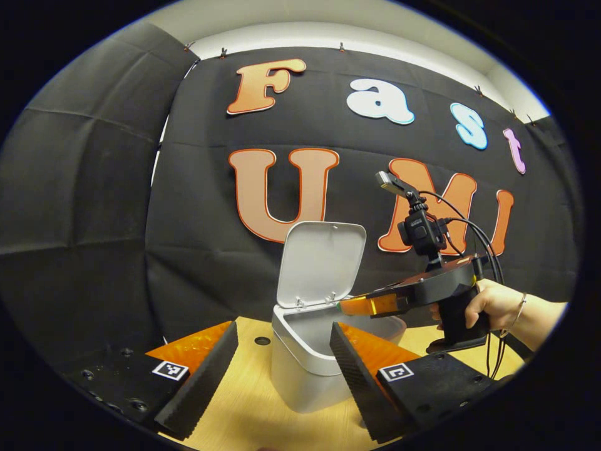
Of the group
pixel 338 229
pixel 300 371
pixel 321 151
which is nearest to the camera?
pixel 300 371

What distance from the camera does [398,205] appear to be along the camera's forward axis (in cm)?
58.5

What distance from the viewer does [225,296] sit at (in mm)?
723

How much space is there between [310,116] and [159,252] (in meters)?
0.785

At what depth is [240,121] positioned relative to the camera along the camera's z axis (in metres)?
0.616

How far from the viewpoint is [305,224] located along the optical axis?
1.289 ft

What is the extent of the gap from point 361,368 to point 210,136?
2.637 feet

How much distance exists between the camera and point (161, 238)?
620 millimetres

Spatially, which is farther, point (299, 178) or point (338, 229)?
point (299, 178)

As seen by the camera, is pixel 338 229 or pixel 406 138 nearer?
pixel 338 229

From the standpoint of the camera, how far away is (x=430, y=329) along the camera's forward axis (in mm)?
651

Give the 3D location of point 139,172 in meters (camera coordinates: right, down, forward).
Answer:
(-0.575, -0.226, 0.528)

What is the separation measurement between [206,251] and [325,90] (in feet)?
2.621

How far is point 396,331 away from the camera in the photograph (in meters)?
0.332

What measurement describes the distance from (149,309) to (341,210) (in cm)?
85.1

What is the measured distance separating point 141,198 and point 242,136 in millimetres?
449

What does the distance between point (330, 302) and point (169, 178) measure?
2.322ft

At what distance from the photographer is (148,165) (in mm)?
562

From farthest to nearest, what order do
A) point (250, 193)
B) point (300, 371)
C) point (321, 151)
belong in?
point (250, 193) → point (321, 151) → point (300, 371)

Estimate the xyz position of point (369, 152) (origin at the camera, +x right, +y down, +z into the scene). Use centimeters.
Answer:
(22.4, -26.4, 57.7)

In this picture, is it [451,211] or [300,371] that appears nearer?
[300,371]

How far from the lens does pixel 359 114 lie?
22.40 inches

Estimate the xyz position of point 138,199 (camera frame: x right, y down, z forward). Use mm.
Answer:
(-578, -113, 545)
